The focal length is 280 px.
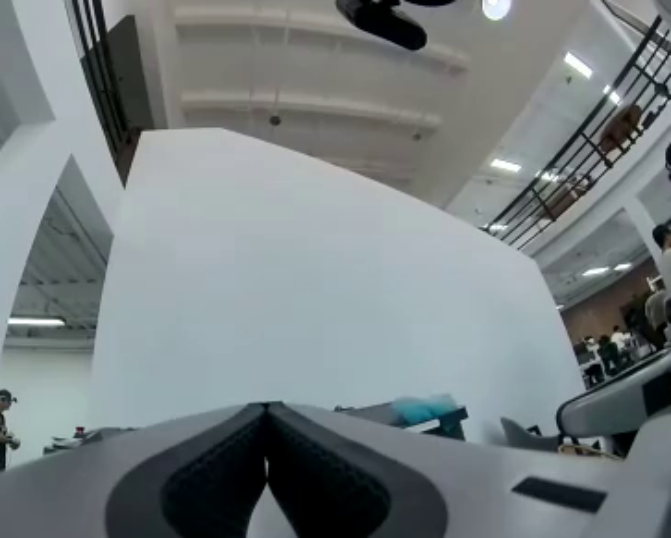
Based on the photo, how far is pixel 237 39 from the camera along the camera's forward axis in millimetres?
3747

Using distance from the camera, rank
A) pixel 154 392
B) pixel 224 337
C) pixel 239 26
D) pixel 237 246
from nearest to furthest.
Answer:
pixel 154 392, pixel 224 337, pixel 237 246, pixel 239 26

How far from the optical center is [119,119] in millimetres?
1888

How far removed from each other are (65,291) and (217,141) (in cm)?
245.3

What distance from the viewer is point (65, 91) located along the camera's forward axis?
82.3 cm

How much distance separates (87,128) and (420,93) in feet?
21.471

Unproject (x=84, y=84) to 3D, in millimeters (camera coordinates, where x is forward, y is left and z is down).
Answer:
(982, 1334, -1079)

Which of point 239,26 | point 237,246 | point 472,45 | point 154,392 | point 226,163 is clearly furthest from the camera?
point 472,45

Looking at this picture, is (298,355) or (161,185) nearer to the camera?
(298,355)

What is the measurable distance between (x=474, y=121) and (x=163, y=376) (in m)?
7.108

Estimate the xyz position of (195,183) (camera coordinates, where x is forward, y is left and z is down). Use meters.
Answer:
(2.025, 1.120, -0.712)

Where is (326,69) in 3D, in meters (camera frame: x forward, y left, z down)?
(4.768, 0.007, -3.824)

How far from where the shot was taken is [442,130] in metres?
6.624

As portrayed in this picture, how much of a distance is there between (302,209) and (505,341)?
6.866 feet

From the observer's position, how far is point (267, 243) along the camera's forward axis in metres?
1.983

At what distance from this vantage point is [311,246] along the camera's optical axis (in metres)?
2.101

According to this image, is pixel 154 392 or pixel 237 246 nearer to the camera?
pixel 154 392

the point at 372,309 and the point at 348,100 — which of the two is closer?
the point at 372,309

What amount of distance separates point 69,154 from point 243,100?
4583mm

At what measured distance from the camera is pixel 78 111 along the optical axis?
0.973 metres

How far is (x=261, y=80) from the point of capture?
4.547m

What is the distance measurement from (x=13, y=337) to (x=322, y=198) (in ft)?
16.117

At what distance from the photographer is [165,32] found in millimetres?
2703
